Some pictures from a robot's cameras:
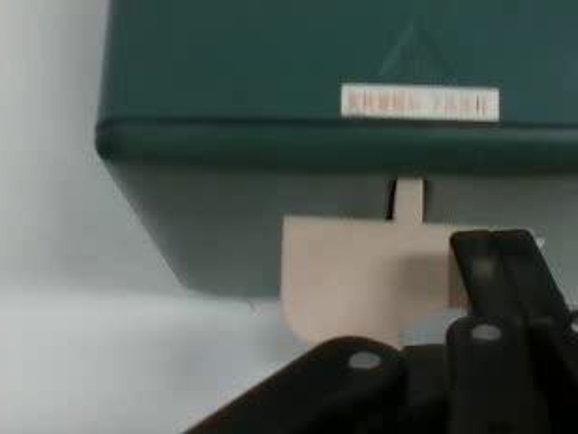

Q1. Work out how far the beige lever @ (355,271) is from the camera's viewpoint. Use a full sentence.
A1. In this image, the depth of the beige lever @ (355,271) is roughly 220 mm.

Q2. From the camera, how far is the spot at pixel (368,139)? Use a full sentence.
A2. Looking through the camera, the spot at pixel (368,139) is about 217 mm away.

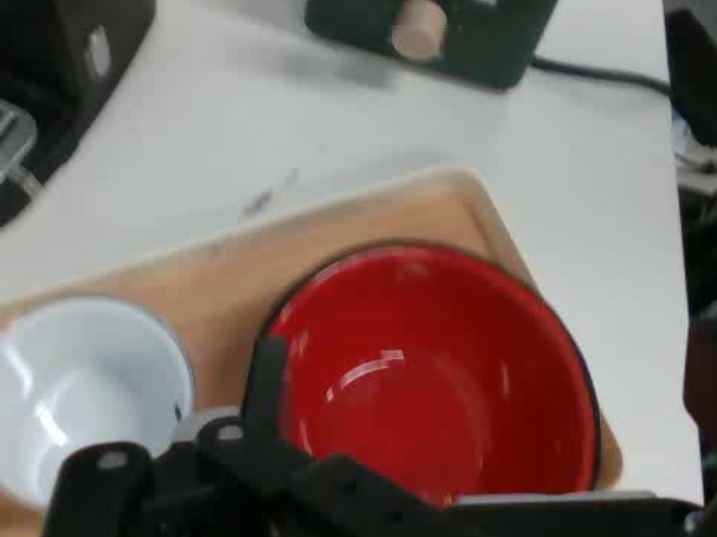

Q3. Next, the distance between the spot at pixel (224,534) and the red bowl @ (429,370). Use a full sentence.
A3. The Euclidean distance from the spot at pixel (224,534) to the red bowl @ (429,370) measures 321 mm.

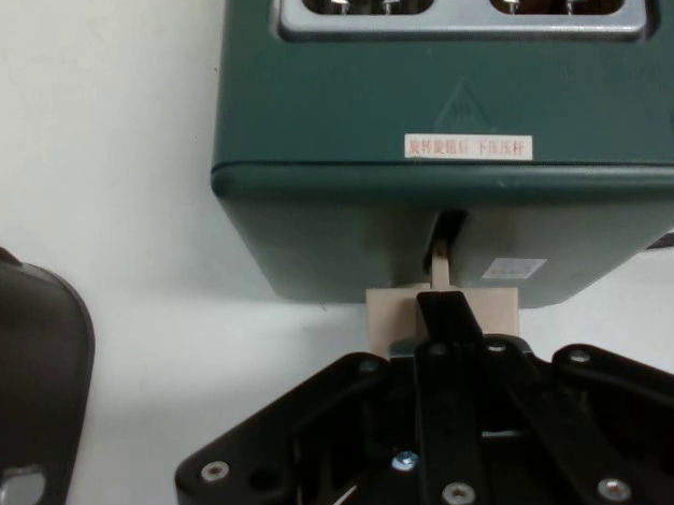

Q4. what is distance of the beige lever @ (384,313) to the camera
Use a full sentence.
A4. In camera coordinates, the beige lever @ (384,313) has a depth of 219 mm.

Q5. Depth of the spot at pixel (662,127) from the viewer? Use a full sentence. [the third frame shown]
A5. The camera is separated from the spot at pixel (662,127) by 158 mm.

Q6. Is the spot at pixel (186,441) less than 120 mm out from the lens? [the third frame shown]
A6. nope

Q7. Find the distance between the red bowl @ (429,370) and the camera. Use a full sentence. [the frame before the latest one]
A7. The camera is separated from the red bowl @ (429,370) by 449 mm.

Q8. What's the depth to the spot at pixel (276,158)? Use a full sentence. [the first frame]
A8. Looking through the camera, the spot at pixel (276,158) is about 221 mm away.

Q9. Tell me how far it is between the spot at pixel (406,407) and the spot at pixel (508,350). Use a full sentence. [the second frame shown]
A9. The segment joining the spot at pixel (406,407) and the spot at pixel (508,350) has a length of 57 mm.

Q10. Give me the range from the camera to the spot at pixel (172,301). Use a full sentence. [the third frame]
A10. The depth at the spot at pixel (172,301) is 310 mm.

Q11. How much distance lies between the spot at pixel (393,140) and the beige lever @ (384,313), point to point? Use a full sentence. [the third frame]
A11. A straight line from the spot at pixel (393,140) to the beige lever @ (384,313) would be 77 mm long.

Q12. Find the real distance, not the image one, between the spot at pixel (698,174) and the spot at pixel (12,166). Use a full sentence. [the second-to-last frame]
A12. The 3D distance between the spot at pixel (698,174) and the spot at pixel (12,166) comes to 988 mm.

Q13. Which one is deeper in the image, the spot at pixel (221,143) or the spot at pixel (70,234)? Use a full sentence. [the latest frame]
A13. Between the spot at pixel (70,234) and the spot at pixel (221,143), the greater distance from the camera belongs to the spot at pixel (70,234).

